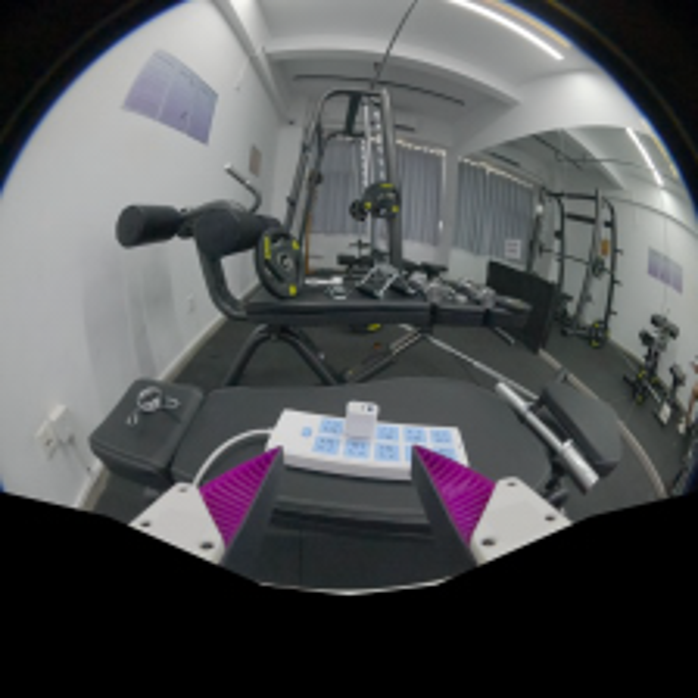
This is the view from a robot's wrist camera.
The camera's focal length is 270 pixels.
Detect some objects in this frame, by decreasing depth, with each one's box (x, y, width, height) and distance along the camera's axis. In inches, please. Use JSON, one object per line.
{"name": "gray curtain", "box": [455, 162, 81, 103], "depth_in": 164.1}
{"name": "gray curtain", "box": [312, 140, 134, 106], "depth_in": 151.3}
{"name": "black weight plate", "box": [349, 199, 19, 22], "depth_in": 124.1}
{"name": "black weight plate", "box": [361, 181, 41, 37], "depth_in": 76.1}
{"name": "black weight plate", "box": [256, 227, 46, 72], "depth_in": 34.4}
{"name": "black weight bench", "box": [115, 199, 415, 187], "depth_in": 23.6}
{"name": "white power strip", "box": [265, 411, 202, 69], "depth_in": 15.2}
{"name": "white charger plug", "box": [346, 402, 34, 37], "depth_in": 14.7}

